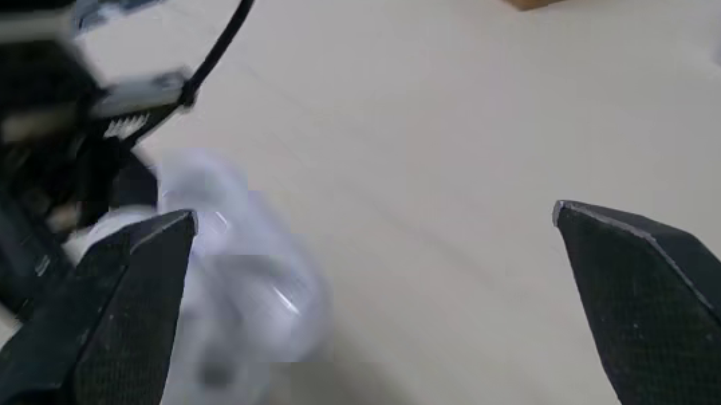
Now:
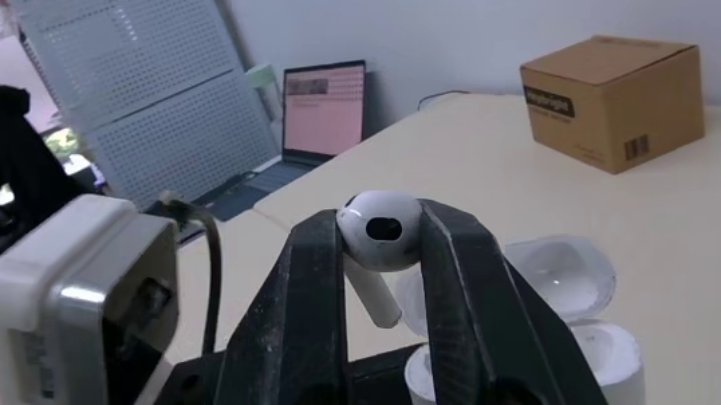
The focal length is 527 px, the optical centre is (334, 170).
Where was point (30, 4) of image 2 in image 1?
out of view
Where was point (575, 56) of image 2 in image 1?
out of view
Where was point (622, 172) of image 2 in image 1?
[528, 10]
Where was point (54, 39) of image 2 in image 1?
out of view
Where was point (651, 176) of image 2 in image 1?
[553, 16]
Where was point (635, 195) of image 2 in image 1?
[534, 30]
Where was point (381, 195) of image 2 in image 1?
moved
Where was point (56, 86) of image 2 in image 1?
out of view
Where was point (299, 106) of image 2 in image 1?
out of view
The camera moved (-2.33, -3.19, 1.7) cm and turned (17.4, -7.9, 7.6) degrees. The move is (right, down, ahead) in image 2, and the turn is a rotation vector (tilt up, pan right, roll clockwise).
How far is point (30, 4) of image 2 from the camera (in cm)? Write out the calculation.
Same point in image 1: out of view, so can't triangulate
Estimated depth ~ 117.8 cm
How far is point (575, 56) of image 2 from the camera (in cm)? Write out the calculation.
Same point in image 1: out of view, so can't triangulate
Estimated depth ~ 56.2 cm
